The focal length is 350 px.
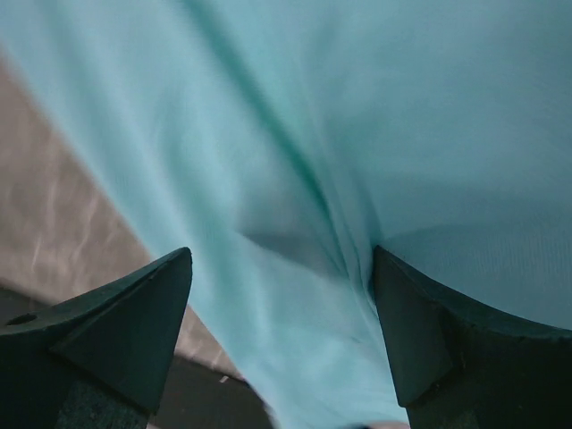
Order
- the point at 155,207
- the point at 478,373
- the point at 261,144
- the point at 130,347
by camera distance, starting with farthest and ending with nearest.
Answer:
the point at 155,207, the point at 261,144, the point at 130,347, the point at 478,373

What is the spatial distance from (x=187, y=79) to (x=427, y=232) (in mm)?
113

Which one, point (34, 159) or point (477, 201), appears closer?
point (477, 201)

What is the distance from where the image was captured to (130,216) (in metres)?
0.196

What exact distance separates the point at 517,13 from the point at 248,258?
140mm

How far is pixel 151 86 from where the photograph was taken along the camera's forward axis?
0.149 meters

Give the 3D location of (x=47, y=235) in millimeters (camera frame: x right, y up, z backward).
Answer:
(-168, -16, -239)

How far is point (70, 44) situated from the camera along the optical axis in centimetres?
15.4

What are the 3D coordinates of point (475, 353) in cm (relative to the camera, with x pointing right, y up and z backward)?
(3.3, -2.6, -6.4)

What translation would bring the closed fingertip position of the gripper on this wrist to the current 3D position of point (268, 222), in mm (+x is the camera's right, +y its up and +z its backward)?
(-6, 14, -12)

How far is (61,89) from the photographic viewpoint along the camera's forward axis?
16.9 cm

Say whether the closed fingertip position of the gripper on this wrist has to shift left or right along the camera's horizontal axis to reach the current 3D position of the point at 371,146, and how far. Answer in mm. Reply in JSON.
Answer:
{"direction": "right", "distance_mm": 34}

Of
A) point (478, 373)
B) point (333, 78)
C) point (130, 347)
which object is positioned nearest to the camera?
point (478, 373)

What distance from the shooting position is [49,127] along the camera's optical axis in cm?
18.5

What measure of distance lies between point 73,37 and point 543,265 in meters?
0.210

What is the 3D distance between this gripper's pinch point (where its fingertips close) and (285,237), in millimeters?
14

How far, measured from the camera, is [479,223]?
0.416 feet

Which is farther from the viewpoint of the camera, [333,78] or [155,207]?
[155,207]

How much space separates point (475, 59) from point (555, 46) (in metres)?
0.019

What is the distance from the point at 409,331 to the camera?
0.329 ft

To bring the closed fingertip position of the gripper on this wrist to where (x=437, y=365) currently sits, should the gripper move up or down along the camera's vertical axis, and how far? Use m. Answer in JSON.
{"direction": "down", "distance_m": 0.017}

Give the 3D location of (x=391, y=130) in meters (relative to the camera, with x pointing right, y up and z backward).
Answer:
(0.034, 0.029, -0.122)

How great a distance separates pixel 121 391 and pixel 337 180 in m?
0.098

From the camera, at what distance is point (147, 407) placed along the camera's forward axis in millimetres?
104

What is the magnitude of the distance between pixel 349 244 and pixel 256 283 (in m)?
0.060

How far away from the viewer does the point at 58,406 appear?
0.225 feet

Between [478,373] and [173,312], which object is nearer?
[478,373]
